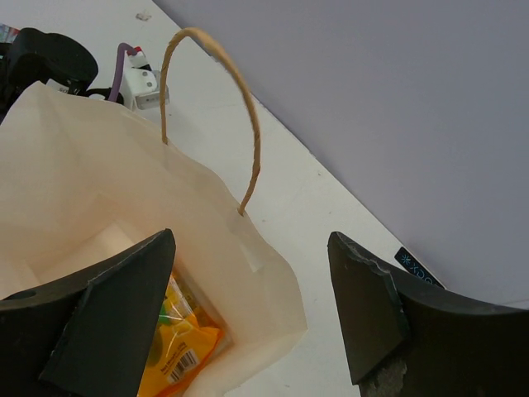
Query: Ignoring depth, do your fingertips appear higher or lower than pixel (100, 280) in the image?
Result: higher
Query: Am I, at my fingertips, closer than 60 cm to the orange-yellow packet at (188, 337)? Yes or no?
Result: yes
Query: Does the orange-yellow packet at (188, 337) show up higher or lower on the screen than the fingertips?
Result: lower
